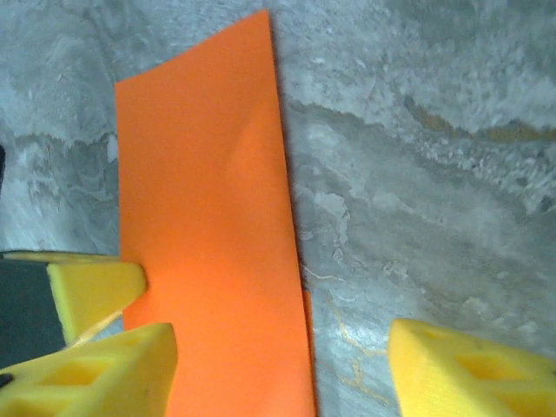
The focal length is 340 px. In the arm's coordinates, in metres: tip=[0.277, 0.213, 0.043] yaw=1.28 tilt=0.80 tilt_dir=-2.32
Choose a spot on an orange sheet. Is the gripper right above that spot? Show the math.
Orange sheet: pixel (207, 225)
Where the gripper would land: (344, 303)
Offset right in the picture ≈ -0.066 m
Offset up in the picture ≈ 0.021 m
Picture right, in the arm's axes = (cos(yaw), sin(yaw)) = (cos(1.28), sin(1.28)) = (0.287, 0.958)
Picture up, in the arm's axes = (-sin(yaw), cos(yaw)) = (-0.958, 0.287)
Move = offset right × picture right + offset up × picture up = -0.066 × (0.287, 0.958) + 0.021 × (-0.958, 0.287) = (-0.039, -0.057) m
Goal = tip + move = (0.277, 0.213) + (-0.039, -0.057) = (0.238, 0.156) m
Distance to move = √((-0.039)² + (-0.057)²) = 0.069 m
Lined up (within 0.02 m)? 0.069 ≥ 0.02, so no
